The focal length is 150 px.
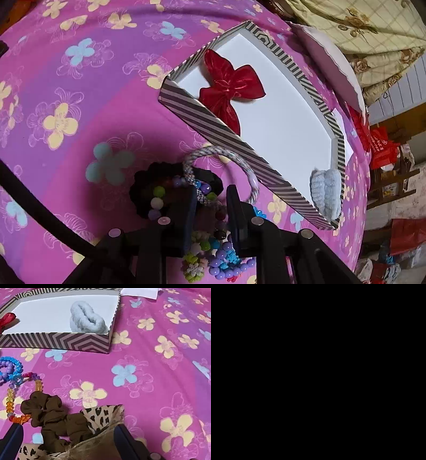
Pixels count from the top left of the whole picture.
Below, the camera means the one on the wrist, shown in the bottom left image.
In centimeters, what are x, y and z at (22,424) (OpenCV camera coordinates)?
(-10.3, 6.5, 16.0)

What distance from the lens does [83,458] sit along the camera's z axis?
0.117m

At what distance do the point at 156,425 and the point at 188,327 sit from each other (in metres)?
0.225

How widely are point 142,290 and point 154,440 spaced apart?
0.357m

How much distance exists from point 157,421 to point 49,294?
16.69 inches

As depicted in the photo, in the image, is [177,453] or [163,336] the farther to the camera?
[163,336]

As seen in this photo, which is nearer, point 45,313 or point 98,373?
point 98,373

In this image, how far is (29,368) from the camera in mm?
221

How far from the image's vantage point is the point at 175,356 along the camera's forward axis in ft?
0.713

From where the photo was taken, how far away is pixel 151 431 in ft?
0.511

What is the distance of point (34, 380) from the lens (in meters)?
0.200

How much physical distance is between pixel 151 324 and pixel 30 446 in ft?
0.898

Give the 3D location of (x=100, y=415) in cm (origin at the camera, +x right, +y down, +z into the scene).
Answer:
(-0.4, 4.4, 15.7)

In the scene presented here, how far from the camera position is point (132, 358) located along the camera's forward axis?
22.2 centimetres

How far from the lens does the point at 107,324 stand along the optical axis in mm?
279

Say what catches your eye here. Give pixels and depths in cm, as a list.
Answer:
- box (49, 340): 22.5 cm
- pink flowered cloth (183, 377): 19.6 cm
- brown scrunchie (49, 417): 13.3 cm

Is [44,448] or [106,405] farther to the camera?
[106,405]

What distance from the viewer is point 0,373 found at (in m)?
0.207
